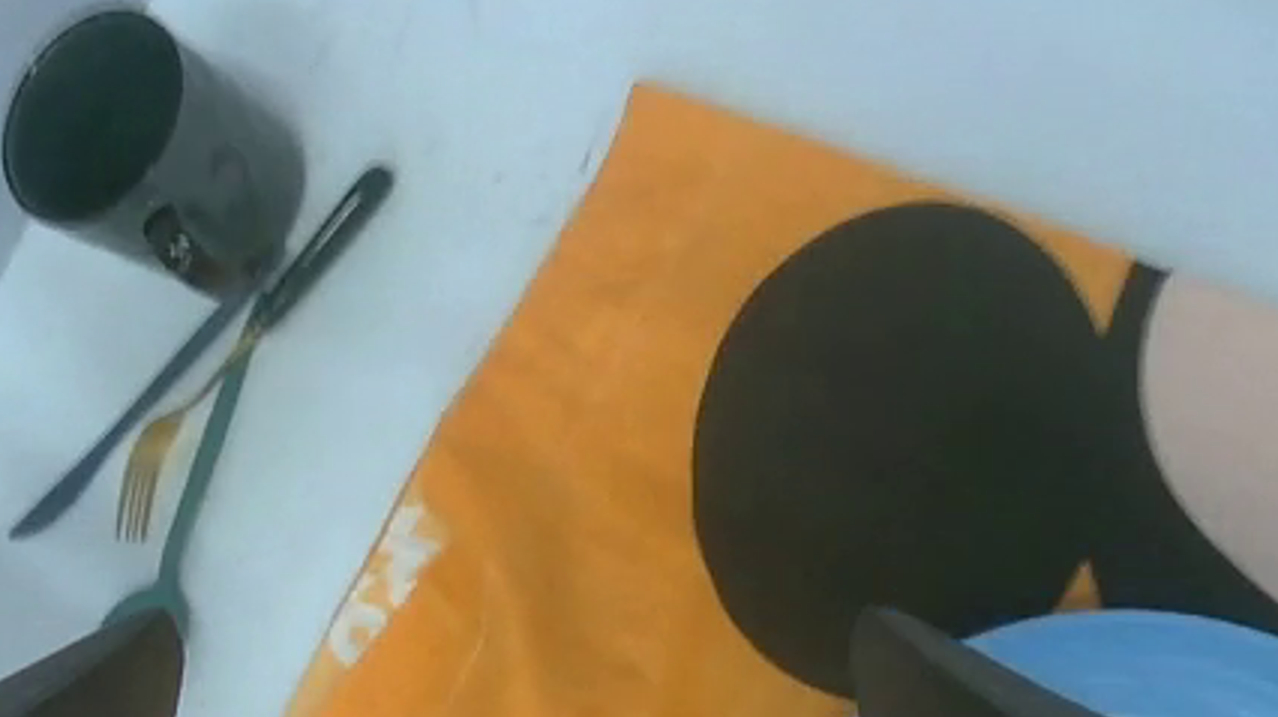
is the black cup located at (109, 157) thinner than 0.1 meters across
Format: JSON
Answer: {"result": true}
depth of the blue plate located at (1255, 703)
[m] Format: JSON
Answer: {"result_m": 0.317}
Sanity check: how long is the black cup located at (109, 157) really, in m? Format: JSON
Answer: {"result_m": 0.119}
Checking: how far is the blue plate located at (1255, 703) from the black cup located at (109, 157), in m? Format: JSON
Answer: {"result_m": 0.448}
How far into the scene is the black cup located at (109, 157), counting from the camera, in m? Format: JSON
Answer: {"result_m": 0.479}
